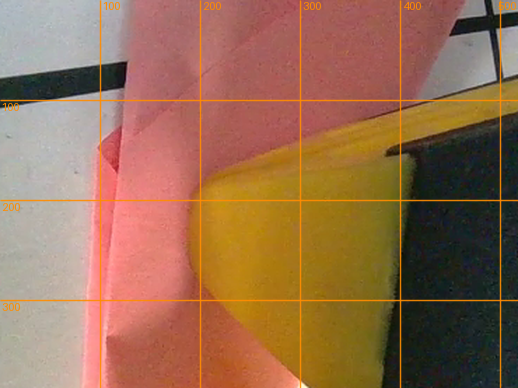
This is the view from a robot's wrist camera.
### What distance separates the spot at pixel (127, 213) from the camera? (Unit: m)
0.087 m

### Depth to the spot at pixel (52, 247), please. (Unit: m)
0.081 m

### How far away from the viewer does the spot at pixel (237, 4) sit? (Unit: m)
0.102 m

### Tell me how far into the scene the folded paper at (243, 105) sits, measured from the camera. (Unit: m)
0.099 m

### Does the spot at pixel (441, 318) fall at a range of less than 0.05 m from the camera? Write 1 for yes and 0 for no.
0

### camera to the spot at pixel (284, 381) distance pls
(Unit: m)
0.104 m

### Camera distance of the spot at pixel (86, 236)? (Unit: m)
0.084 m

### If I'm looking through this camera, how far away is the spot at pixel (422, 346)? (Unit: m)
0.064 m

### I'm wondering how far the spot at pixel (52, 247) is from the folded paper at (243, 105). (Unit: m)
0.040 m

